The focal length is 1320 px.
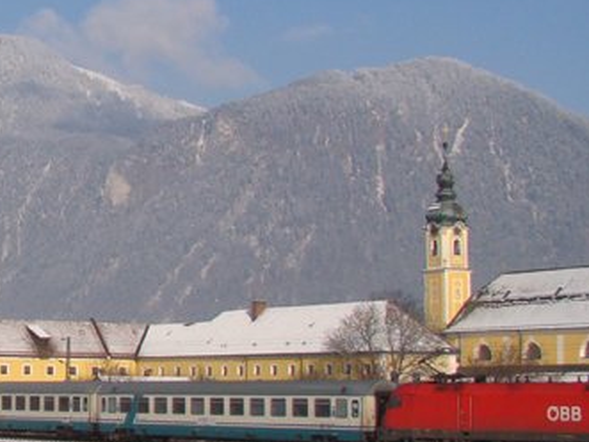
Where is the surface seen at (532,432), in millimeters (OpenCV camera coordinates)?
(7886, 7057, 44956)

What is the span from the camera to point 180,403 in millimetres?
54420

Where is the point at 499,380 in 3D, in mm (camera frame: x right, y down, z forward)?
(7104, 5606, 47174)

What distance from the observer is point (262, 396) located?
170 feet

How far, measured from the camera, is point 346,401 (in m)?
49.6

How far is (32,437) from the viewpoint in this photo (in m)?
60.4

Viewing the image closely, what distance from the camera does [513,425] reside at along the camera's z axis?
149 feet

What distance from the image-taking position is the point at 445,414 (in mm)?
46912

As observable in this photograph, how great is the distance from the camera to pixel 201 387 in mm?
53945

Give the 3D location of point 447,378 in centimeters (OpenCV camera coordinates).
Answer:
(541, 564, 4781)

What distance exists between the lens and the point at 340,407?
1954 inches

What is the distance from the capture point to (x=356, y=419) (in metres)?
49.2
